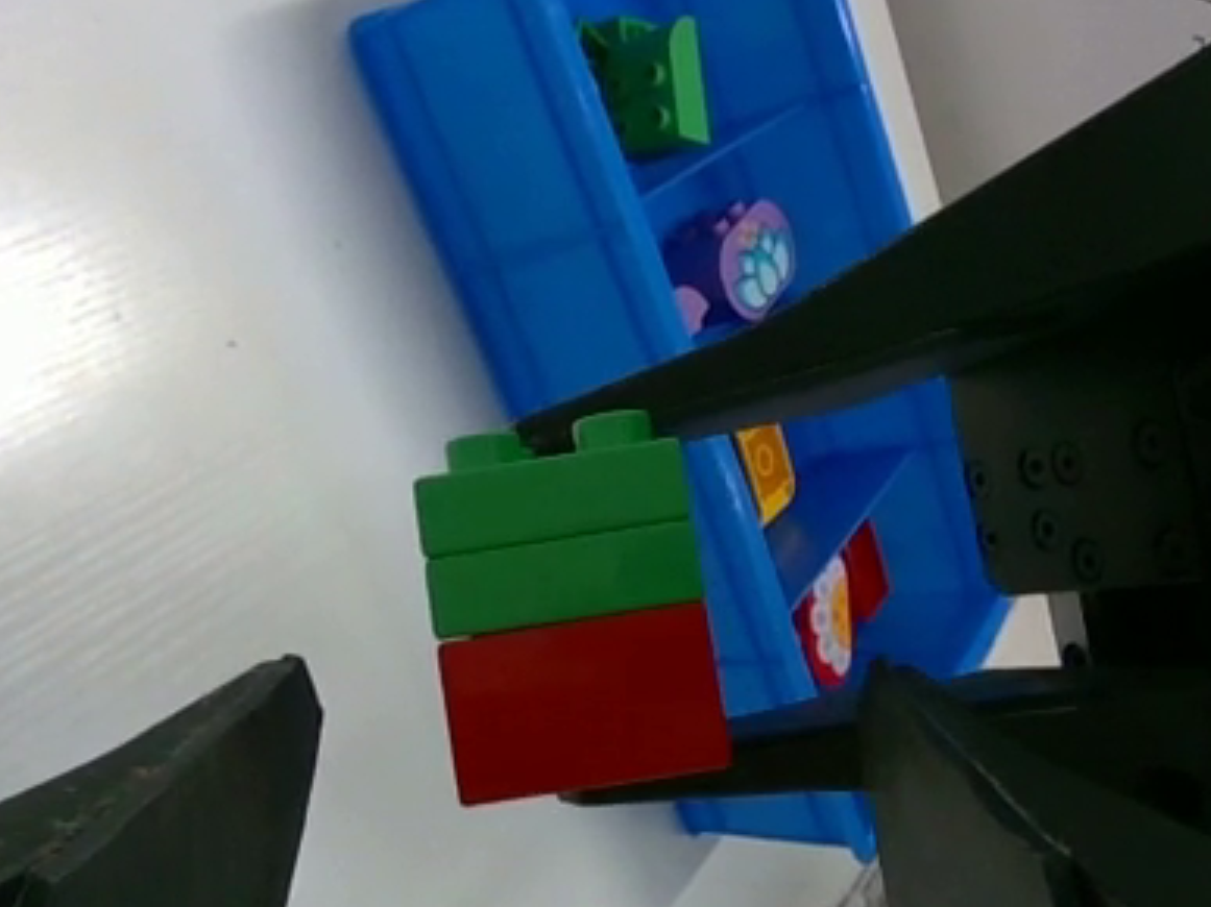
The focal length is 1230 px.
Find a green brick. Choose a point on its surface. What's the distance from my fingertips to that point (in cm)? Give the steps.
Where the fingertips would meet: at (582, 689), depth ~ 14.9 cm
Green brick: at (505, 589), depth ~ 14.1 cm
Forward = object depth - fingertip depth = 14.1 - 14.9 = -0.8 cm
Right of the fingertips ~ -0.8 cm
Down from the fingertips ~ -1.2 cm
Distance = sqrt(forward**2 + right**2 + down**2) = sqrt((-0.8)**2 + (-0.8)**2 + (-1.2)**2) = 1.6 cm
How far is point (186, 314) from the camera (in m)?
0.341
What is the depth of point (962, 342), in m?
0.158
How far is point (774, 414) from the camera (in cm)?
17.8
